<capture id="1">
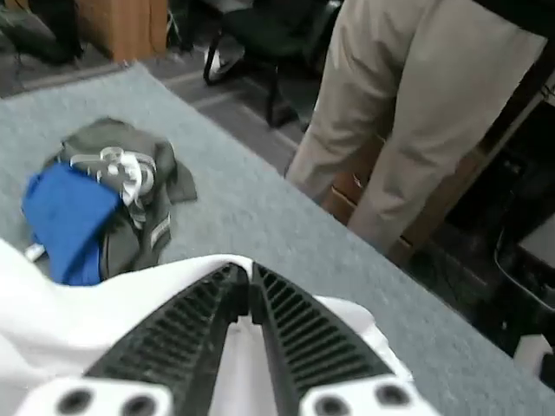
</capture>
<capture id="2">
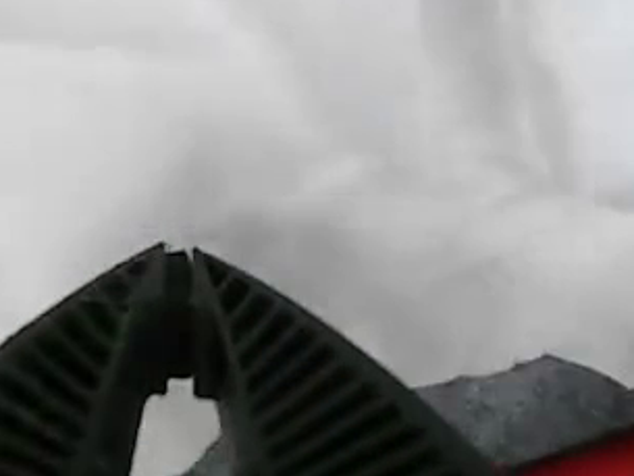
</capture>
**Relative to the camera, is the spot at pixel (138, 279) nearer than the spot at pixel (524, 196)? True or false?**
True.

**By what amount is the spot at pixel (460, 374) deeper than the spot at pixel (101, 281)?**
6.1 cm.

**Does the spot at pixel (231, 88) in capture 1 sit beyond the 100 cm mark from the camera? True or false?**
True.

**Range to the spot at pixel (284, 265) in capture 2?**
16.9 cm.

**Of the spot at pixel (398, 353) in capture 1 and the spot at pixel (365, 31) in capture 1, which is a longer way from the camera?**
The spot at pixel (365, 31) in capture 1.

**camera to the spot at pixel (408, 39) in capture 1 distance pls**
62.9 cm.

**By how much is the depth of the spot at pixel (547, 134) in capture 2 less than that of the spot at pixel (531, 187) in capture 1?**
106.9 cm.

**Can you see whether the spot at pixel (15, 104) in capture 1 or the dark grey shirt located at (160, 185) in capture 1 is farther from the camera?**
The spot at pixel (15, 104) in capture 1.

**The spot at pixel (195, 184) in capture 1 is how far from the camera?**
55.7 cm.

